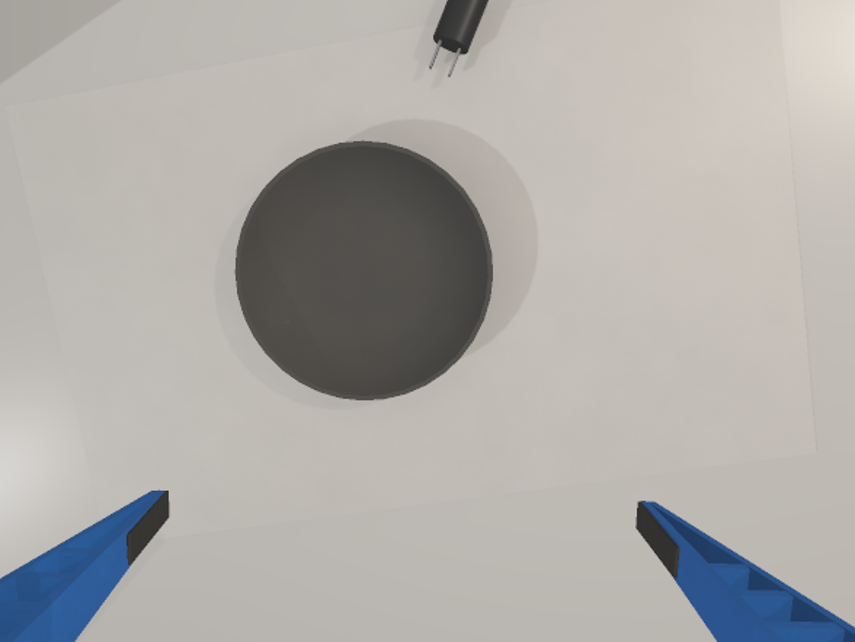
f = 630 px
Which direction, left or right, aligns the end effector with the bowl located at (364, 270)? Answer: left
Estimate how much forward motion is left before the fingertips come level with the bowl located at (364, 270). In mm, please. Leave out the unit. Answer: 289
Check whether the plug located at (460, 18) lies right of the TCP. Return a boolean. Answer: True
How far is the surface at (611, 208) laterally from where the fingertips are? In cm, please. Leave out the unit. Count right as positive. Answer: 13.2
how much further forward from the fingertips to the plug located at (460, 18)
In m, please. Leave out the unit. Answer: 0.269
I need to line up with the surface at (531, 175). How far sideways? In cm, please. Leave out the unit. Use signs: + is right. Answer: 8.1
